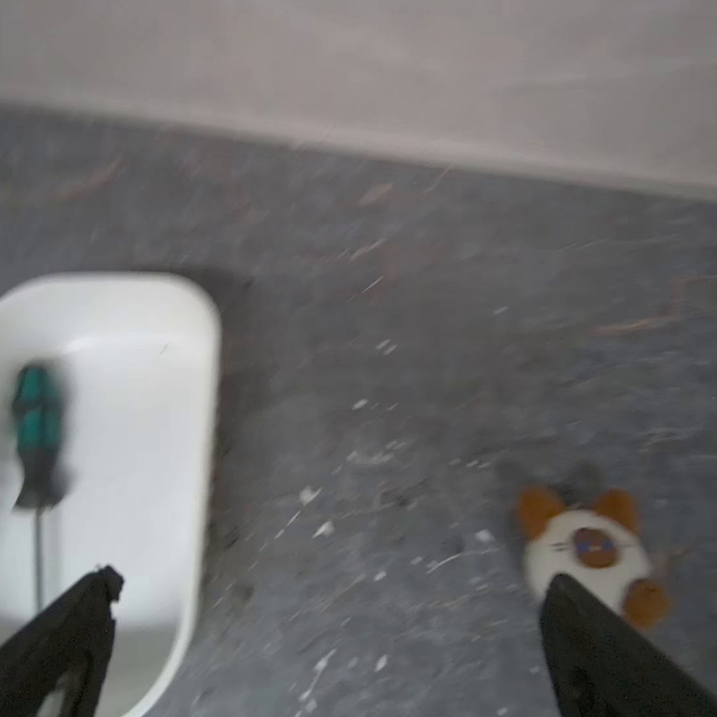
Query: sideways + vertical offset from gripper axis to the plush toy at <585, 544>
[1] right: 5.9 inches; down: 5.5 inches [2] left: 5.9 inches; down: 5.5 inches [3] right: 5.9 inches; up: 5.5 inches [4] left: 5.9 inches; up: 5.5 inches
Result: 1
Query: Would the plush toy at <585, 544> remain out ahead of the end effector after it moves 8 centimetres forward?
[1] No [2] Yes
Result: 2
